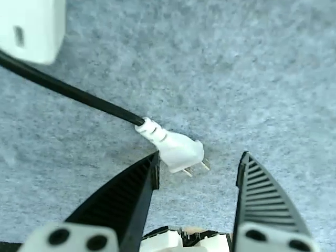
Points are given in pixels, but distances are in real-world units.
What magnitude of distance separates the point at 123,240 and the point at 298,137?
0.364 feet

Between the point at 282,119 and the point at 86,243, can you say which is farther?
the point at 282,119

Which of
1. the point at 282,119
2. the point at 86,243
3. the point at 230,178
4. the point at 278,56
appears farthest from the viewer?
the point at 230,178

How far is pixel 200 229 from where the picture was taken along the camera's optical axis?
0.249 metres

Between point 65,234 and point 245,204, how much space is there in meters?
0.062

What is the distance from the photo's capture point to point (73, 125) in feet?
0.411

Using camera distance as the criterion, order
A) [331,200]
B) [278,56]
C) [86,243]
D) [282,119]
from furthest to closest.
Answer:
[331,200] → [282,119] → [278,56] → [86,243]

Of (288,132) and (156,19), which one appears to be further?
(288,132)

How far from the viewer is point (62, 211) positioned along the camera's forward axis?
21.0 centimetres

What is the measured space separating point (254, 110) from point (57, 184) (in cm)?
14.3

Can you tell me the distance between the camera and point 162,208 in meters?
0.209

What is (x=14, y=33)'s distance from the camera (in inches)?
2.61

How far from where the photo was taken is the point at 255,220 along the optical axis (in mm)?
81

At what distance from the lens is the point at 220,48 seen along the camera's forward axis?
93 mm

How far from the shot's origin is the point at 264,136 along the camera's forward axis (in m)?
0.134

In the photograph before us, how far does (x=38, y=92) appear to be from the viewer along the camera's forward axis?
4.26 inches

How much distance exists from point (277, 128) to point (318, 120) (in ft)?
0.067

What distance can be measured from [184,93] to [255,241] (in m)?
0.066

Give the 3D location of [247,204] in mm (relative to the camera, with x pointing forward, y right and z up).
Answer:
(88, 30, -29)

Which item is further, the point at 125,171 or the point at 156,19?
the point at 125,171

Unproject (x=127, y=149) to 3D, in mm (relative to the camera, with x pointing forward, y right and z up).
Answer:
(142, -24, -14)

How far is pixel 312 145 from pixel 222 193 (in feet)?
0.244

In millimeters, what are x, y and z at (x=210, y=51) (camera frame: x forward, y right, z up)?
(93, 17, 30)
